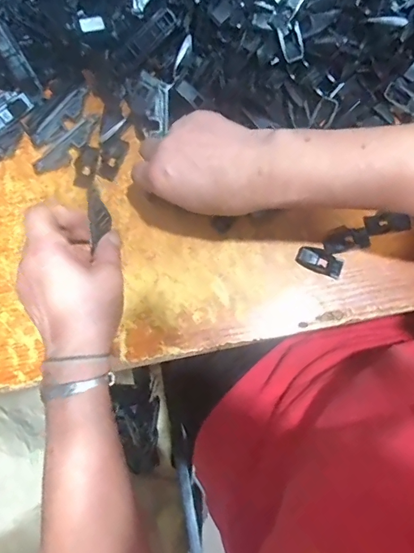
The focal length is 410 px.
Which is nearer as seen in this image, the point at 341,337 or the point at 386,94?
the point at 386,94

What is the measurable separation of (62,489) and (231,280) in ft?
0.690

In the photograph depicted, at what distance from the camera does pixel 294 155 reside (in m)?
0.278

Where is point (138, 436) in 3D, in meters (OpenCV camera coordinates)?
(-0.142, 0.332, 0.870)

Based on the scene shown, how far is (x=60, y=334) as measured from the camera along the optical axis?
29.9cm

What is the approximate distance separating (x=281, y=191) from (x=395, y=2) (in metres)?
0.246

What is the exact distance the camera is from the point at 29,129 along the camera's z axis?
0.404m

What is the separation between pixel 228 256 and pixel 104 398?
16.7 centimetres

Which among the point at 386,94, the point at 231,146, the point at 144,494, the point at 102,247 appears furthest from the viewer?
the point at 144,494

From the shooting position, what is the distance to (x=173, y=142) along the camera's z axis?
1.002ft

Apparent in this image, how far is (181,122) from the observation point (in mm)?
311

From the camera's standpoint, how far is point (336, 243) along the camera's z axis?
15.19 inches

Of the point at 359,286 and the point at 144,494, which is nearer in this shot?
the point at 359,286

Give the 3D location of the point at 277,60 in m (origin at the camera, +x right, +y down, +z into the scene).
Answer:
(0.065, -0.198, 0.369)

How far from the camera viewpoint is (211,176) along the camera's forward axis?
29.6 centimetres

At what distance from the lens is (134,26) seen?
0.369 metres

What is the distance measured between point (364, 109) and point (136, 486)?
76.5 cm

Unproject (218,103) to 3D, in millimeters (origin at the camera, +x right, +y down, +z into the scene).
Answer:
(11, -161, 377)

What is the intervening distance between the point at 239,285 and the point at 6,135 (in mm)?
269

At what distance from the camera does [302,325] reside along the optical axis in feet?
1.240

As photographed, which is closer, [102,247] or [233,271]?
[102,247]

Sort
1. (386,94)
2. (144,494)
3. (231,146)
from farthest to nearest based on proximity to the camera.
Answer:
1. (144,494)
2. (386,94)
3. (231,146)

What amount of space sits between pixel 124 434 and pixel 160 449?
8.0cm
